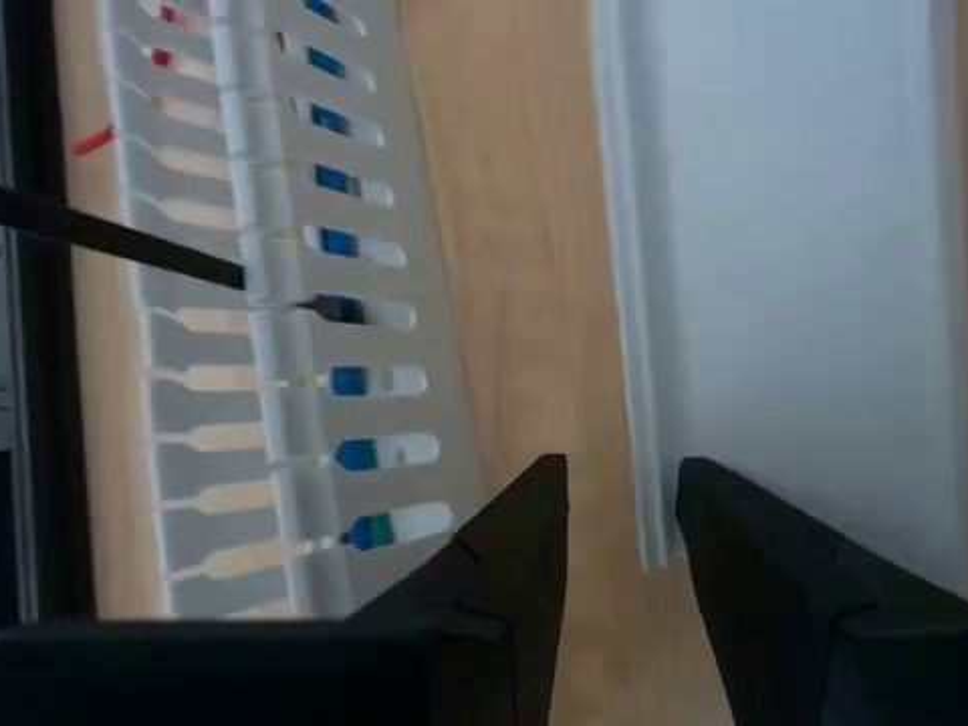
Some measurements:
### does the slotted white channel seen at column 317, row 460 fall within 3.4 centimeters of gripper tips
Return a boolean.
False

